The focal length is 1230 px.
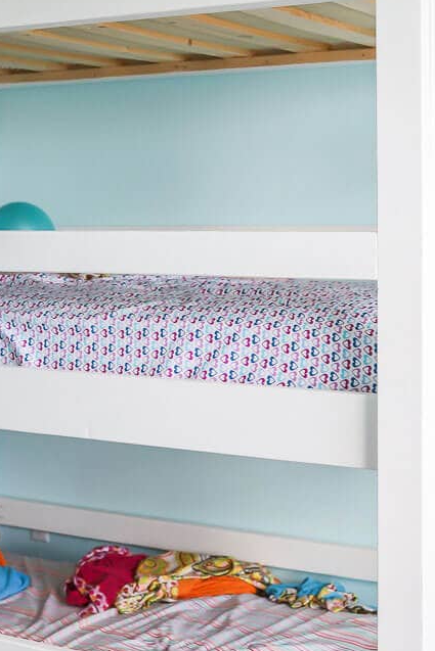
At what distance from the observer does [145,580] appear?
10.2 feet

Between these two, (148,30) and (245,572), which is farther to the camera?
(245,572)

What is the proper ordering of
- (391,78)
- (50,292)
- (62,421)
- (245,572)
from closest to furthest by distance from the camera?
(391,78) → (62,421) → (50,292) → (245,572)

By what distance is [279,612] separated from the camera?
3013mm

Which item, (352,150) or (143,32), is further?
(352,150)

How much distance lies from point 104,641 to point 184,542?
0.63m

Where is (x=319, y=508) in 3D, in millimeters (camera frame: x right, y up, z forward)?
(259, -465, 3254)

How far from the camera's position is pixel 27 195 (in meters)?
3.66

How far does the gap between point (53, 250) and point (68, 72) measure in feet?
4.30

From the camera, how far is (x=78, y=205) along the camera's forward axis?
3563 millimetres

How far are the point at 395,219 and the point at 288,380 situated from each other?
357 millimetres

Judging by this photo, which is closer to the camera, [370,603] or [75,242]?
[75,242]

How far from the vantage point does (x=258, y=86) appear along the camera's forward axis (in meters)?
3.27

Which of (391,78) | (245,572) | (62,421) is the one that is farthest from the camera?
(245,572)

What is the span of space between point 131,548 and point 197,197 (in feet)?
3.28

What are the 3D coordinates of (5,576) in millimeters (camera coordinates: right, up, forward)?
(-552, -651, 3253)

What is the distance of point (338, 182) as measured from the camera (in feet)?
10.5

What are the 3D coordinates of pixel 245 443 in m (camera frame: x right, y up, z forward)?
(0.05, -0.20, 2.14)

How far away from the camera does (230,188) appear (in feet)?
10.9

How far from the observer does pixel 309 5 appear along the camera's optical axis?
239 centimetres

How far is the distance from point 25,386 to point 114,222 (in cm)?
122

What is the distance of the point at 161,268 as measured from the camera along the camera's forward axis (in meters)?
2.15

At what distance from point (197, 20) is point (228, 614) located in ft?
4.56
